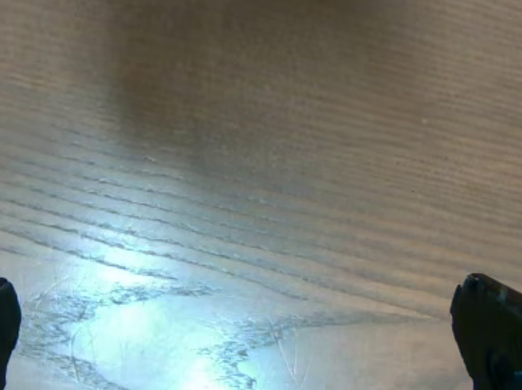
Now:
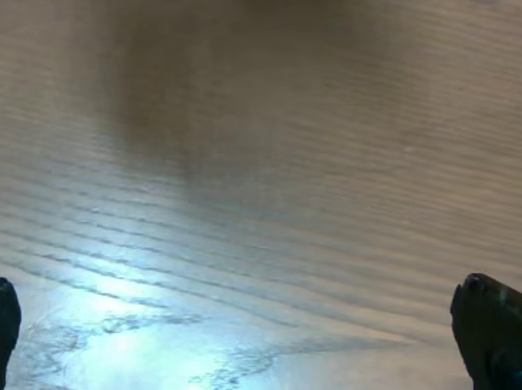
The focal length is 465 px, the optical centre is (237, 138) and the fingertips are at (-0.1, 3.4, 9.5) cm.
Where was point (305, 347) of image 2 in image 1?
[315, 321]
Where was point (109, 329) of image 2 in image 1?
[117, 300]
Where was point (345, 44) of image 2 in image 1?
[361, 12]
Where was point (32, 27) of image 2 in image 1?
out of view
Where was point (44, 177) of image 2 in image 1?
[52, 146]
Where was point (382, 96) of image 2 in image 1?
[399, 65]
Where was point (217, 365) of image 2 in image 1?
[226, 337]
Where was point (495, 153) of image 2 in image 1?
[514, 125]
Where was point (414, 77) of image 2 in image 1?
[432, 46]
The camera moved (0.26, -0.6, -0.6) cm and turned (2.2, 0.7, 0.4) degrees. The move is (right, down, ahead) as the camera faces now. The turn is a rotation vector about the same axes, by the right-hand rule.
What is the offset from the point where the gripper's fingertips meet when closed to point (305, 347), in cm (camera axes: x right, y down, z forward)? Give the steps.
Match in image 1: (315, 321)
Lens distortion: small
With the camera's turn undone = (315, 321) rotated by (-2.2, -0.7, -0.4) degrees = (312, 341)
Parallax in x = 312 - 305 = 7 px, too small to triangulate
Depth by eye: about 23.2 cm
Right of the camera: about 3.4 cm
Down from the camera: about 10.6 cm
From the fingertips = (right, down, depth) - fingertips = (3.4, 10.6, 23.2) - (-0.1, 3.4, 9.5) = (3.5, 7.2, 13.7) cm
If I closed now, would that point be between the fingertips? no
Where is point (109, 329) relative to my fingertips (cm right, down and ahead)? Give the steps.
Match in image 1: (117, 300)
Lens distortion: small
With the camera's turn undone = (117, 300) rotated by (-2.2, -0.7, -0.4) degrees = (110, 322)
Parallax in y = 322 - 329 = -7 px, too small to triangulate
Depth by eye: about 22.0 cm
Right of the camera: about -6.1 cm
Down from the camera: about 9.2 cm
From the fingertips = (right, down, depth) - fingertips = (-6.1, 9.2, 22.0) - (-0.1, 3.4, 9.5) = (-6.0, 5.8, 12.5) cm
If I closed now, would that point be between the fingertips? no
